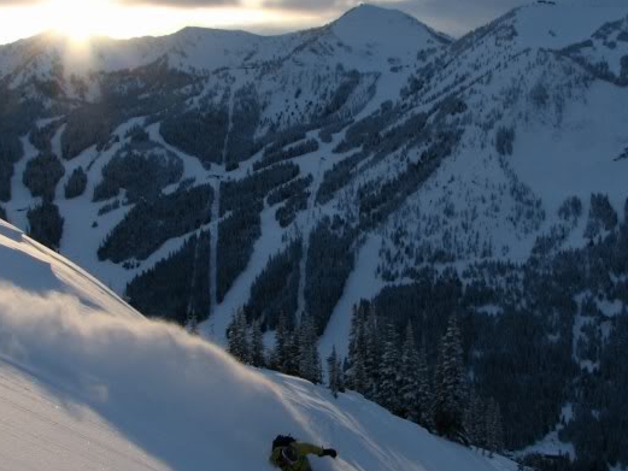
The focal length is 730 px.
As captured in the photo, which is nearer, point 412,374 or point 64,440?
point 64,440

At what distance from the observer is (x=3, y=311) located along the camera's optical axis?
16.8m

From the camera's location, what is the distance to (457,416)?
57.5 metres

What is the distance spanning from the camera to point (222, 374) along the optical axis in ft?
72.5

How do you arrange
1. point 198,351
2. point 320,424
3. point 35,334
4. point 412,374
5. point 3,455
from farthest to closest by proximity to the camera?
point 412,374 → point 320,424 → point 198,351 → point 35,334 → point 3,455

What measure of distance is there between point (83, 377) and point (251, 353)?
1803 inches

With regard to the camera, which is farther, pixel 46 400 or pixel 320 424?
pixel 320 424

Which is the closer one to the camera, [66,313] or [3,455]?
[3,455]

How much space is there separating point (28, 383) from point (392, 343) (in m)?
48.9

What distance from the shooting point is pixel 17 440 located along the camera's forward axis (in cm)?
1003

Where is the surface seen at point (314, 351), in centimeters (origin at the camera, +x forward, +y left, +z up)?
(6677, -2, -1065)

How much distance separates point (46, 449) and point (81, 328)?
9.09 meters

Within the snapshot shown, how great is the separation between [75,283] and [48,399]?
1196 cm

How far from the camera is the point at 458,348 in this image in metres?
59.6

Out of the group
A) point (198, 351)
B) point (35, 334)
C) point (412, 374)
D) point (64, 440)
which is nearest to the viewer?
point (64, 440)

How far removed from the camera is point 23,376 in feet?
44.6

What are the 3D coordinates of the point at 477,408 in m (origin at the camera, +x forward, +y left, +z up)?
(73.11, -16.59, -17.56)

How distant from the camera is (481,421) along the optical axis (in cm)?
7300

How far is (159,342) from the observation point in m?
21.3

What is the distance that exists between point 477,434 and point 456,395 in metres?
14.9

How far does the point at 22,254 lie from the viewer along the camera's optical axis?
23.4 meters

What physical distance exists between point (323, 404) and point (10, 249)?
19.6m

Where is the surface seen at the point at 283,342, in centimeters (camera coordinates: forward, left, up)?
(6671, 274, -986)
